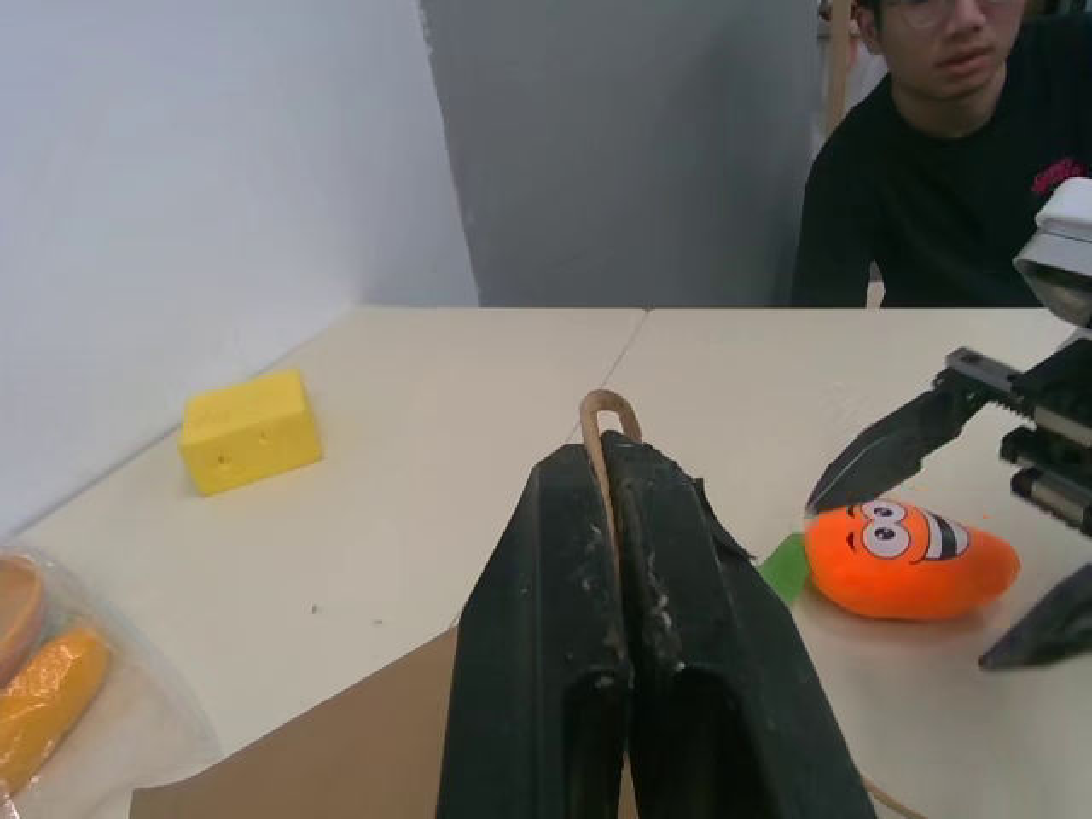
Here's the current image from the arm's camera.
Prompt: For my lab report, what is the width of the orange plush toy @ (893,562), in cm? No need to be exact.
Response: 5 centimetres

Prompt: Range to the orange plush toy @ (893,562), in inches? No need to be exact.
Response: 12 inches

